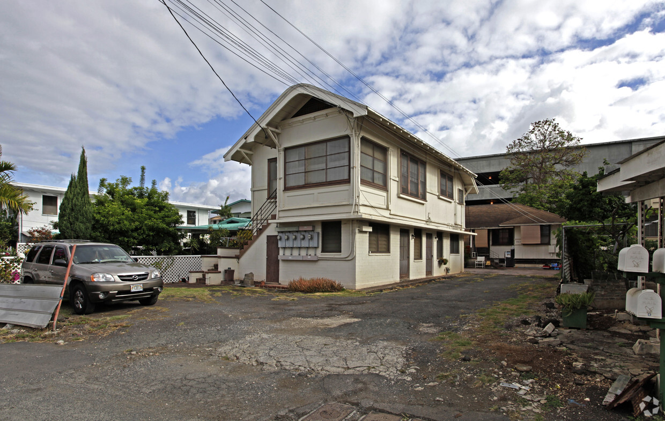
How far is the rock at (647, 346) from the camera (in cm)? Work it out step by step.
Endpoints: (632, 346), (660, 347)
Actual size ~ 37.5 cm
Size in pixels = sqrt((660 - 632)**2 + (347 - 346)**2) = 28 px
Focal length ~ 390 px
Distance = focal length * actual size / size in pixels = 390 * 37.5 / 28 = 522.3 cm
